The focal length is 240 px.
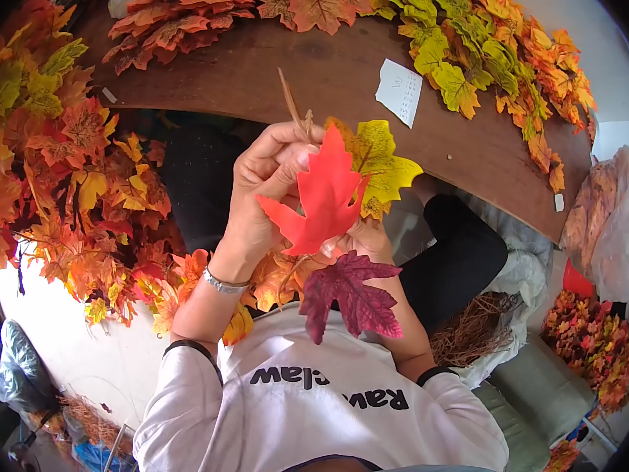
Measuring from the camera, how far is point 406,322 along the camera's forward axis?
1.048 ft

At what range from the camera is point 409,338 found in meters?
0.33

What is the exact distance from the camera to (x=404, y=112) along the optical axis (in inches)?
11.61

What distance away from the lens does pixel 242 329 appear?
359 millimetres

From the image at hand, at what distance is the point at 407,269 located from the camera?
0.46m

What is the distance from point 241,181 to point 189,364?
0.712ft

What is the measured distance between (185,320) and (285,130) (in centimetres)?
26.0

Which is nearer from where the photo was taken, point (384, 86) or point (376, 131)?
point (376, 131)

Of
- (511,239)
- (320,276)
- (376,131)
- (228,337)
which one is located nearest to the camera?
(376,131)

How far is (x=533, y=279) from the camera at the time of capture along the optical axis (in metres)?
0.49

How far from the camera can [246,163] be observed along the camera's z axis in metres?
0.18

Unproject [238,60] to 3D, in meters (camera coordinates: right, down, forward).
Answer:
(-0.103, -0.244, 0.260)

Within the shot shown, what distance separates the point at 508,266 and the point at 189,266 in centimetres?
76.9

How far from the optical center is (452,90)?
0.29 m

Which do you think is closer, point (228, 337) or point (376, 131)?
point (376, 131)

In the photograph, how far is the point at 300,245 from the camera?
0.595ft

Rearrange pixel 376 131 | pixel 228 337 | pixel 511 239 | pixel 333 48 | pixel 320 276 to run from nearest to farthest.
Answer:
1. pixel 376 131
2. pixel 320 276
3. pixel 333 48
4. pixel 228 337
5. pixel 511 239

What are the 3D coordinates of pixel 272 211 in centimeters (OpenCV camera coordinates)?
(-3.0, -1.8, 17.0)

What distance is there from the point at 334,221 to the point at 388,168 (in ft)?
0.23

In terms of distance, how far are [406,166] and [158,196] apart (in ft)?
1.26

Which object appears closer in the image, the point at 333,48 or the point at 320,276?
the point at 320,276

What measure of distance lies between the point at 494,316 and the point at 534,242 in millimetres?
365

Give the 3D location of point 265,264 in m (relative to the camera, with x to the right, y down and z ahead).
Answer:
(-0.056, 0.032, 0.274)
